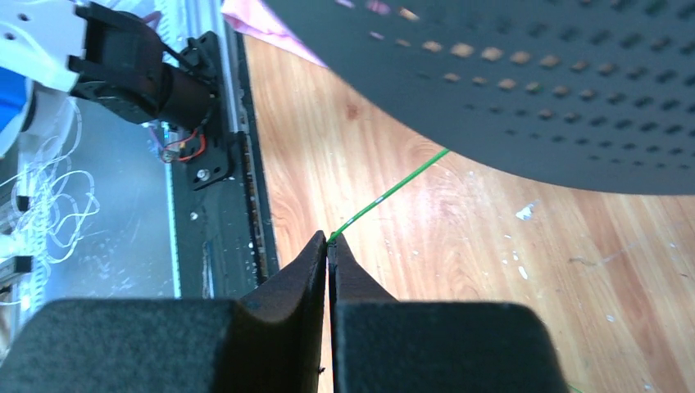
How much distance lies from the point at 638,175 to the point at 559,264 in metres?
0.201

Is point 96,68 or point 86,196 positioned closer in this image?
point 96,68

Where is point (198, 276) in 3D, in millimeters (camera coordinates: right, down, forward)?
(-166, 94, 401)

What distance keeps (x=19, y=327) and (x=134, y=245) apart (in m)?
0.350

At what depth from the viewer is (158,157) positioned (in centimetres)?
47.2

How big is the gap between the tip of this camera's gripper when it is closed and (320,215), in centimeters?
18.9

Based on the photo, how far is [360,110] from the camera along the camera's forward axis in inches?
13.04

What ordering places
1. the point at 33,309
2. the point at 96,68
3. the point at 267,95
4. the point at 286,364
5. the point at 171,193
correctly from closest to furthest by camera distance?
the point at 286,364 → the point at 96,68 → the point at 267,95 → the point at 171,193 → the point at 33,309

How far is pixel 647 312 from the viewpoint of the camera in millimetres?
211

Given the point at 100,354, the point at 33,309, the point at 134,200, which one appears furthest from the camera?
the point at 33,309

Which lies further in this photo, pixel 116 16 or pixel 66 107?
pixel 66 107

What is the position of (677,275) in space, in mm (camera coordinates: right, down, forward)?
(197, 48, 207)

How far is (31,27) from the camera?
270mm

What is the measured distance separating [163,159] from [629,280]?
49.0 centimetres

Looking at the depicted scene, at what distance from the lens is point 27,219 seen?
64.0 cm

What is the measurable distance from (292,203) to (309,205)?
20mm

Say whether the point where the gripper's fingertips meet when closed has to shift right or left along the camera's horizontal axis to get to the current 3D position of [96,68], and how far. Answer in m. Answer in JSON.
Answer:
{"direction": "left", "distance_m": 0.206}

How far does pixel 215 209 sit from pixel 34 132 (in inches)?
20.14

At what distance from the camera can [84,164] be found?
0.571 m

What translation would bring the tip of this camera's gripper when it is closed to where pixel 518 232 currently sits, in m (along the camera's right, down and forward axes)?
(0.131, 0.008, 0.102)

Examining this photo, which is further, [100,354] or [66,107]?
[66,107]

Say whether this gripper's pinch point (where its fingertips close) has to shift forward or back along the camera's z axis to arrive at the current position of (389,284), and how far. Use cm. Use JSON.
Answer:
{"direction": "forward", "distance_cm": 14.4}

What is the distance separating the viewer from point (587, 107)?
0.051 meters

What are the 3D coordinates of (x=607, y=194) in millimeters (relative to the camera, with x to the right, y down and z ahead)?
(172, 0, 228)

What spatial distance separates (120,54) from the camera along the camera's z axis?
0.313 m

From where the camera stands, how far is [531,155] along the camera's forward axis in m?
0.062

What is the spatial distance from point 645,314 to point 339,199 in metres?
0.231
